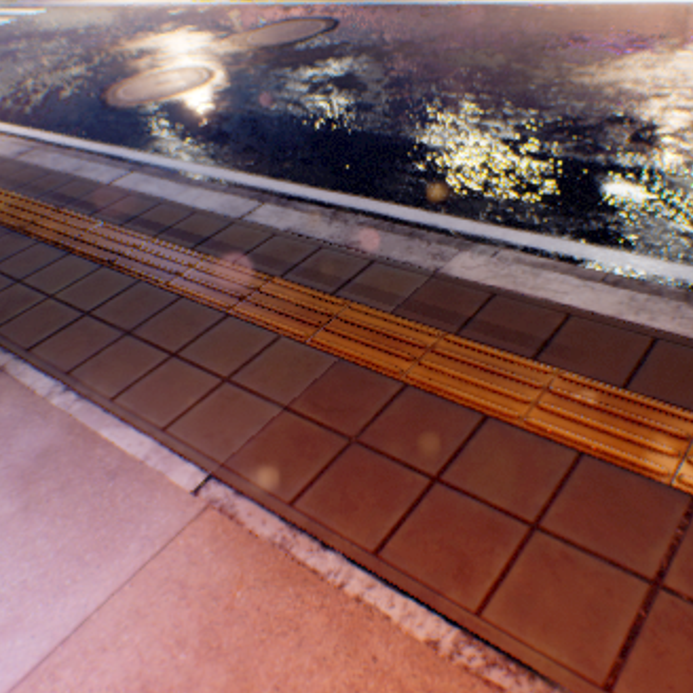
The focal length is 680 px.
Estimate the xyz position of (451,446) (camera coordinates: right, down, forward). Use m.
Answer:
(0.36, 0.33, 2.29)

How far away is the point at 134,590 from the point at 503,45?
20.9 feet

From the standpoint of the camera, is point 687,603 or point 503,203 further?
point 503,203

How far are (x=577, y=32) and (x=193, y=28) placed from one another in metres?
5.86

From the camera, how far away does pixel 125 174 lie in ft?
15.9

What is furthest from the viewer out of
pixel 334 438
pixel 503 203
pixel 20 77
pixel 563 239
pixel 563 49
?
pixel 20 77

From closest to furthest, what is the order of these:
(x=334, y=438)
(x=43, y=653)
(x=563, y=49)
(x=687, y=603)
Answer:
1. (x=687, y=603)
2. (x=43, y=653)
3. (x=334, y=438)
4. (x=563, y=49)

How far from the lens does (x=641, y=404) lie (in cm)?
229

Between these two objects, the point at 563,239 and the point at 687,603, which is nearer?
the point at 687,603

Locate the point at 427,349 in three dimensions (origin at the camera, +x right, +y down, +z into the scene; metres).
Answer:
(0.33, 0.01, 2.71)

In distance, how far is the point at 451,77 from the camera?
614cm

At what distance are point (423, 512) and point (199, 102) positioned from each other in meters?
5.80

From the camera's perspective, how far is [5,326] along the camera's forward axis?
11.2 ft

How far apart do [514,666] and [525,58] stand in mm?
5895

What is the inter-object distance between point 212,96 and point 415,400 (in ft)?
17.8

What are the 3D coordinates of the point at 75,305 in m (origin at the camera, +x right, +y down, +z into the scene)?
(-1.38, -0.22, 3.47)

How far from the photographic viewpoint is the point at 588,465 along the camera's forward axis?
7.00ft

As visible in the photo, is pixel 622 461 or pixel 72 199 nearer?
pixel 622 461

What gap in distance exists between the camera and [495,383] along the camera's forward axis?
2.49 metres

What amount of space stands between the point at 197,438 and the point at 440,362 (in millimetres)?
965

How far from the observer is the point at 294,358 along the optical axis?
2.82m

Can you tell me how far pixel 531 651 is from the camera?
1717 millimetres

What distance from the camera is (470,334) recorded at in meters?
2.75
